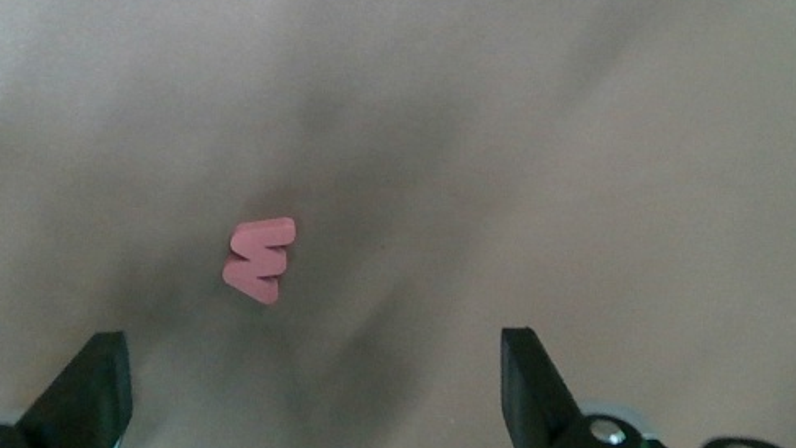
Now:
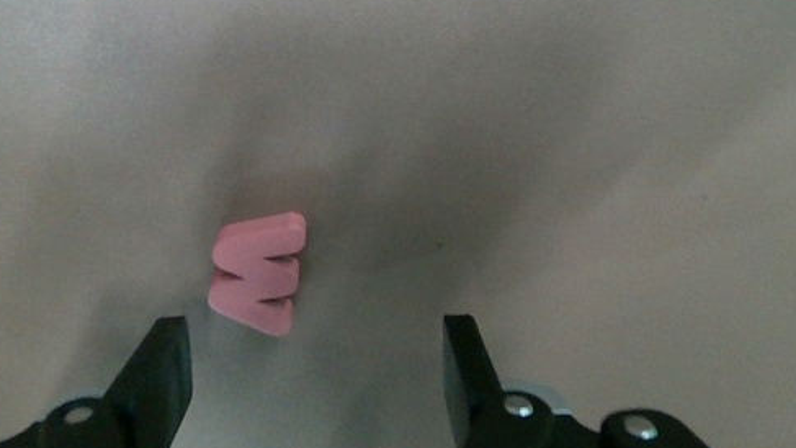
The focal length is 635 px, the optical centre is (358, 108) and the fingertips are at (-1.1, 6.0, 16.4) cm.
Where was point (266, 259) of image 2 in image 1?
[266, 248]
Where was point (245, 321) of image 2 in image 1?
[247, 291]
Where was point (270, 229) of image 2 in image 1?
[271, 227]
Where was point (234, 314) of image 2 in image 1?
[240, 286]
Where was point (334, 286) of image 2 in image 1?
[310, 271]
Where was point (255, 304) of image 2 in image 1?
[255, 280]
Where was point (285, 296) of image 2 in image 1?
[275, 275]
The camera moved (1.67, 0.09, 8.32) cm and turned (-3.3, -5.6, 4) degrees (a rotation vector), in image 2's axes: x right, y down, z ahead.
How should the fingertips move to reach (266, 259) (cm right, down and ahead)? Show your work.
In image 1: (266, 248)
Lens distortion: small
Corrected for the turn = (266, 248) rotated by (3.3, 5.6, -4) degrees = (338, 213)
Disparity in x = 338 - 266 = 72 px
Pixels from centre = 338 - 358 = -20 px
Depth = (focal length * move right - pixels from centre * move ahead) / disparity = (635 * 1.67 - (-20) * 8.32) / 72 = (1060.45 - (-166.4)) / 72 = 1226.85 / 72 = 17.0 cm
Right of the camera = (x - centre x) * depth / focal length = (266 - 358) * 17.0 / 635 = -2.5 cm
Down from the camera = (y - centre y) * depth / focal length = (259 - 108) * 17.0 / 635 = 4.0 cm
From the fingertips = (right, down, depth) - fingertips = (-2.5, 4.0, 17.0) - (-1.1, 6.0, 16.4) = (-1.4, -2.0, 0.6) cm
Is that point where the fingertips would close? no
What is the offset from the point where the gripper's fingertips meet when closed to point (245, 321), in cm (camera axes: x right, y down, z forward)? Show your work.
In image 1: (247, 291)
Lens distortion: small
Corrected for the turn = (247, 291) rotated by (3.3, 5.6, -4) degrees = (323, 255)
Disparity in x = 323 - 245 = 78 px
Pixels from centre = 323 - 358 = -35 px
Depth = (focal length * move right - pixels from centre * move ahead) / disparity = (635 * 1.67 - (-35) * 8.32) / 78 = (1060.45 - (-291.2)) / 78 = 1351.65 / 78 = 17.3 cm
Right of the camera = (x - centre x) * depth / focal length = (245 - 358) * 17.3 / 635 = -3.1 cm
Down from the camera = (y - centre y) * depth / focal length = (321 - 108) * 17.3 / 635 = 5.8 cm
From the fingertips = (right, down, depth) - fingertips = (-3.1, 5.8, 17.3) - (-1.1, 6.0, 16.4) = (-2.0, -0.2, 0.9) cm
Is that point where the fingertips would close? maybe
